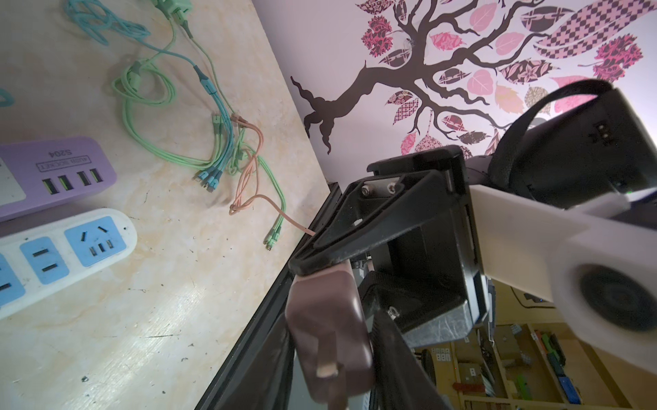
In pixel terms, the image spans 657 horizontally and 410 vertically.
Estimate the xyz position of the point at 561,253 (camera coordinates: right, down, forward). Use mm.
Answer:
(86, 20, 86)

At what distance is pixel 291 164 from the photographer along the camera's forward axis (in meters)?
0.59

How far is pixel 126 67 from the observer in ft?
0.96

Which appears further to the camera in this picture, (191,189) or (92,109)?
(191,189)

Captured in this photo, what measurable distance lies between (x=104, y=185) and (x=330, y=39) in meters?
0.63

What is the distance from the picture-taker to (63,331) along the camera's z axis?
0.655 ft

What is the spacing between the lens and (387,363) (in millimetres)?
69

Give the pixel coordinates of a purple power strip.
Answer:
(54,174)

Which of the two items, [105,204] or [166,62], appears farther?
[166,62]

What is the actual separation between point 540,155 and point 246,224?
0.40 metres

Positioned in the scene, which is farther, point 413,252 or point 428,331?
point 413,252

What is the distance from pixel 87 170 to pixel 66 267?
8.2cm

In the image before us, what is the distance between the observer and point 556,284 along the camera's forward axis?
0.293ft

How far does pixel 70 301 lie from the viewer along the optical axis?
207mm

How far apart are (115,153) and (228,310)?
0.24m

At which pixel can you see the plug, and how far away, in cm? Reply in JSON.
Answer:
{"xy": [328, 333], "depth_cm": 7.9}

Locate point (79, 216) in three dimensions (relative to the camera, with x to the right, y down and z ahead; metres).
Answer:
(-0.225, 0.018, 0.203)

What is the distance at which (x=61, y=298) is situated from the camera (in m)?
0.20

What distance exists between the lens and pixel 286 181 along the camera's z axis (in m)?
0.55
